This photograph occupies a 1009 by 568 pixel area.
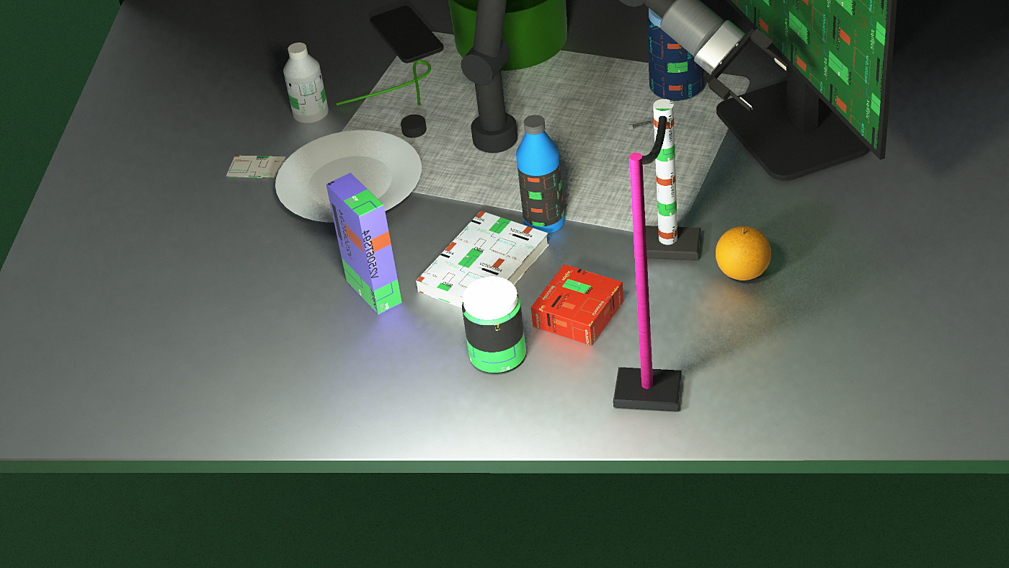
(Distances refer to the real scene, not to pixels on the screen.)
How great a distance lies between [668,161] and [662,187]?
1.90 inches

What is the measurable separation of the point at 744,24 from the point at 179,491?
1.384 metres

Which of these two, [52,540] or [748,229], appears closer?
[748,229]

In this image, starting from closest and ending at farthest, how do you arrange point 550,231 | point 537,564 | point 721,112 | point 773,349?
point 773,349, point 550,231, point 721,112, point 537,564

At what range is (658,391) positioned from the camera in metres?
2.183

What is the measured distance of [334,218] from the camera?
2340 millimetres

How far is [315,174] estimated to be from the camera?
2617 mm

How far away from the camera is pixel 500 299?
2.197 m

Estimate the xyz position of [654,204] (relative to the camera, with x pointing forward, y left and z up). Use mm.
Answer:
(2490, -225, 120)

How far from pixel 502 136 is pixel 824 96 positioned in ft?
1.647

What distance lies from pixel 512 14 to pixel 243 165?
0.502 m

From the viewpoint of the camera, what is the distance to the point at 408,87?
2775 mm

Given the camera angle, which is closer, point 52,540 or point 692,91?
point 692,91

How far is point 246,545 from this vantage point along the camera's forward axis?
10.083ft

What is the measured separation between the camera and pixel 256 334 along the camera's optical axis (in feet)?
7.750

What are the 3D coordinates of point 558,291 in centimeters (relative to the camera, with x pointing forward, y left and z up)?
(231.2, -7.5, -1.1)

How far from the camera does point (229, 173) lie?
2647 millimetres
